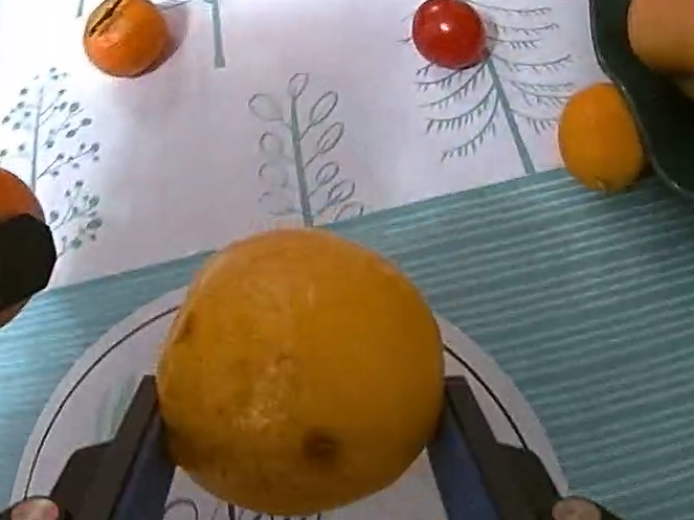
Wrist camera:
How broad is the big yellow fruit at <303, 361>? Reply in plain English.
Close to 47mm.

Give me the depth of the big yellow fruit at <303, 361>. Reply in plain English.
94mm or so.

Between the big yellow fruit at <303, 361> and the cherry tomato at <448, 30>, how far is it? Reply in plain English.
Somewhere around 164mm.

